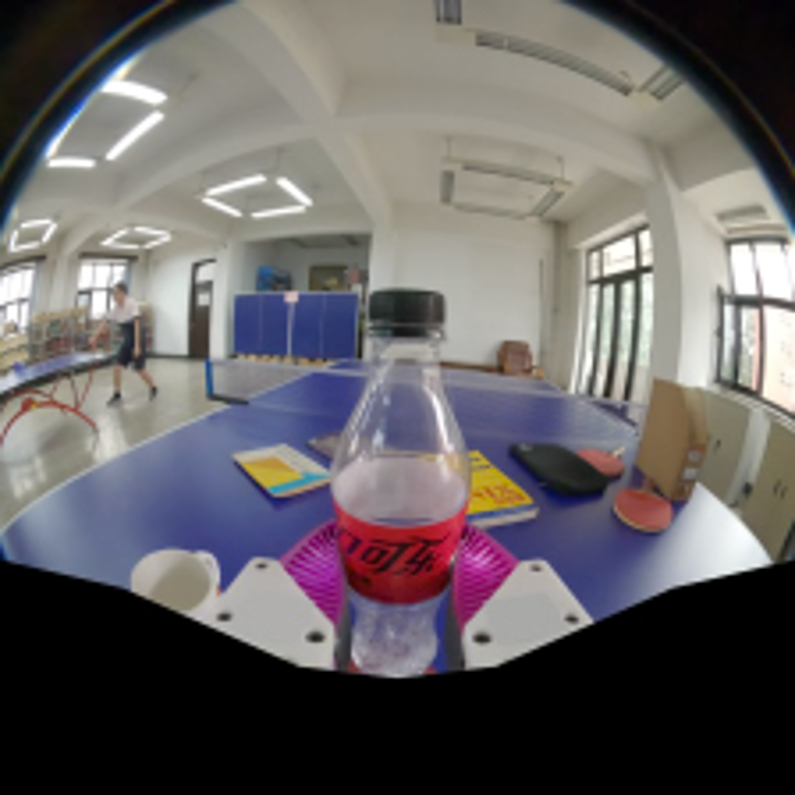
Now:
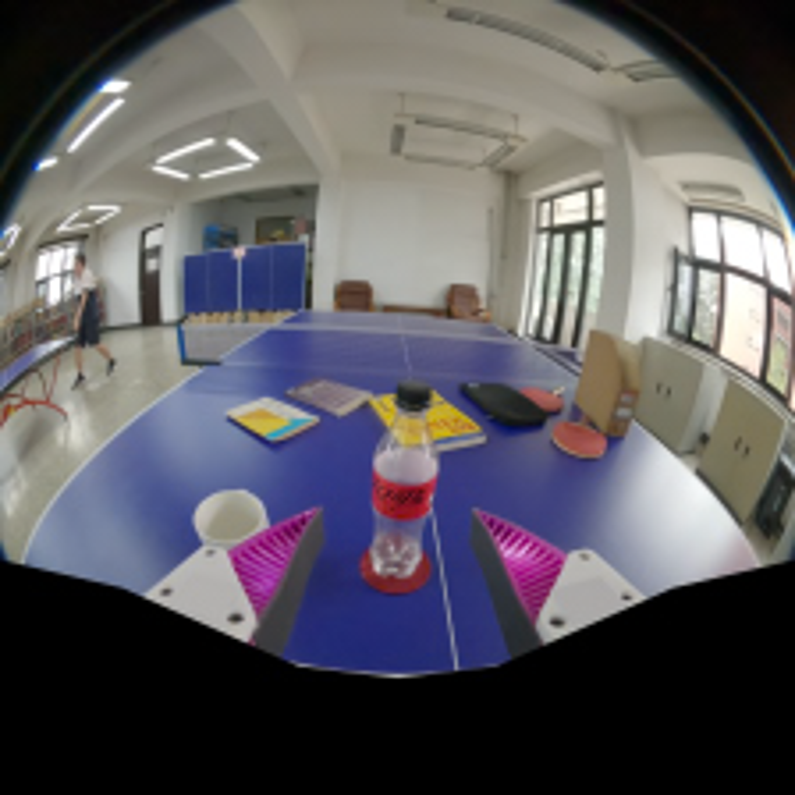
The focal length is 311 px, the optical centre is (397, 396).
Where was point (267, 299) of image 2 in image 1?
[317, 347]
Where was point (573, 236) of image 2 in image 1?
[622, 286]
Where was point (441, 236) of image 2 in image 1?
[493, 290]
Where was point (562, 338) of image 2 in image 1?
[614, 397]
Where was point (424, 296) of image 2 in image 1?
[476, 352]
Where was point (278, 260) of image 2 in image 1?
[331, 309]
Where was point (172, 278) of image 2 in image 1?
[222, 315]
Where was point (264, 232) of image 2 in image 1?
[318, 280]
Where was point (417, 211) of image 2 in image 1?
[469, 264]
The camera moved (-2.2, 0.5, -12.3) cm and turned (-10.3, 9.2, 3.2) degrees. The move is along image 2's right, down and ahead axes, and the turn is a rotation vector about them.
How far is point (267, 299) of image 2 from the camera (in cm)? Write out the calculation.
Match in image 1: (317, 347)
Lens distortion: too large to triangulate
Depth by eye ~ 595.3 cm
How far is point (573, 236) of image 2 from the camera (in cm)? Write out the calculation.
Match in image 1: (622, 286)
Lens distortion: too large to triangulate
Depth by eye ~ 390.3 cm
